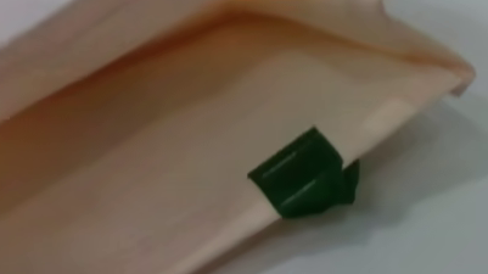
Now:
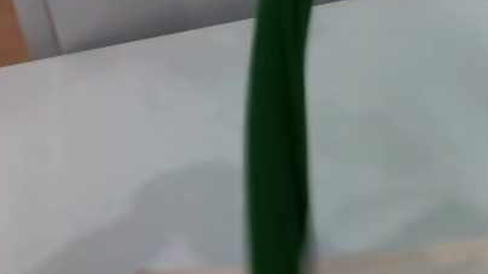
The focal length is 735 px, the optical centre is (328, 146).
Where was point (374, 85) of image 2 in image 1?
out of view
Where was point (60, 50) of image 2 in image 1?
out of view
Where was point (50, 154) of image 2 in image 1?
out of view
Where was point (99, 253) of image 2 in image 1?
out of view
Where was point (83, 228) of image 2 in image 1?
out of view
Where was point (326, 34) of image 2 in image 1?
out of view
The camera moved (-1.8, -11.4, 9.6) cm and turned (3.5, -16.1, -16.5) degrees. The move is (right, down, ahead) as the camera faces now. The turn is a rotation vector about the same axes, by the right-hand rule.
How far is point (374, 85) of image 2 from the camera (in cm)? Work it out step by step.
In image 1: out of view, so can't triangulate
Estimated depth ≈ 62.8 cm
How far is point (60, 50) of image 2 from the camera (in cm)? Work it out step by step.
In image 1: out of view, so can't triangulate
Estimated depth ≈ 78.4 cm
